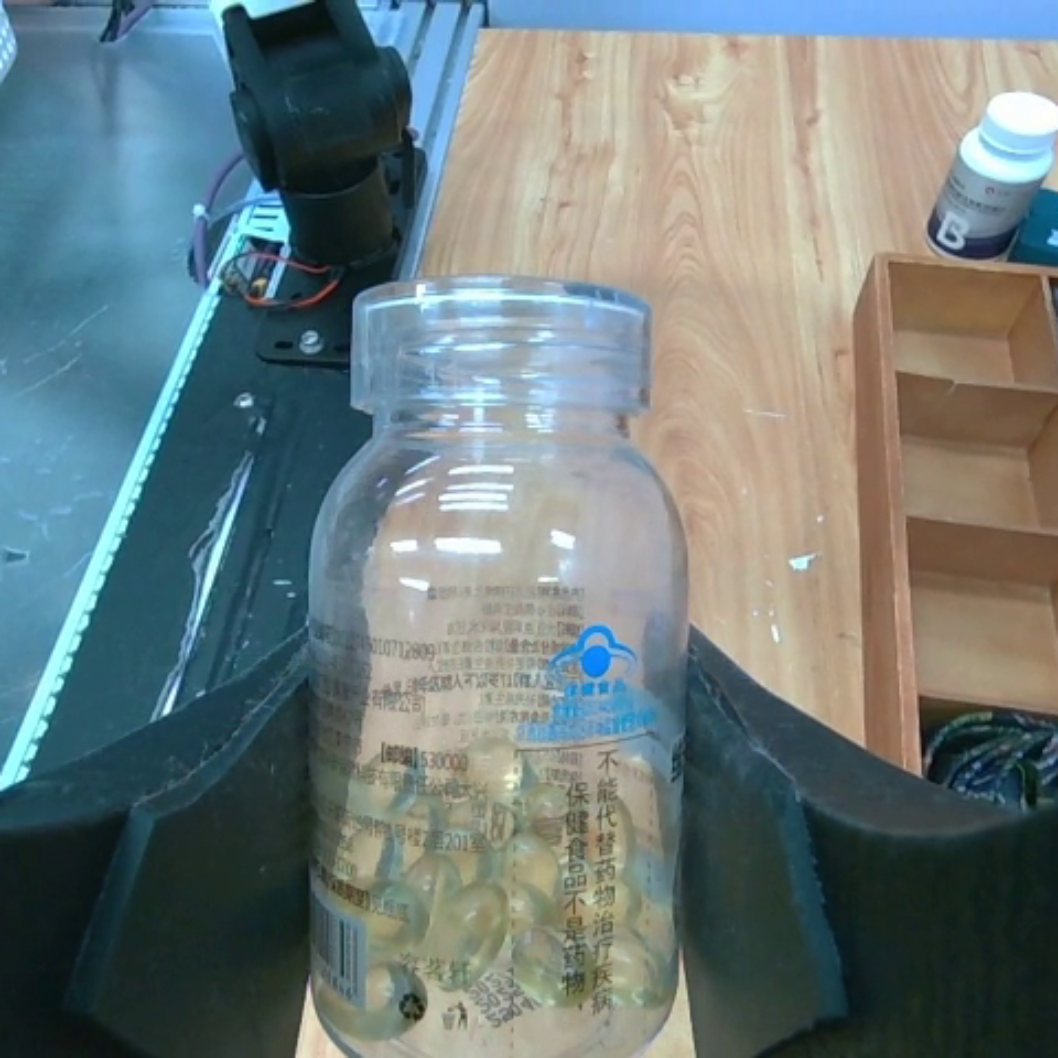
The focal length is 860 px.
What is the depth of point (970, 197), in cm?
49.0
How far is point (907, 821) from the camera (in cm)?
6.3
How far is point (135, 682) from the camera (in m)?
0.394
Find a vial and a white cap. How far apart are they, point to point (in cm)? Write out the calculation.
Vial: at (1001, 164), depth ≈ 47.1 cm
White cap: at (1021, 122), depth ≈ 46.0 cm
Gap in the image plane ≈ 1.9 cm
Depth gap = 47.1 − 46.0 = 1.1 cm
Straight-line distance = √(gap in the image plane² + depth gap²) = √(1.9² + 1.1²) = 2.2 cm
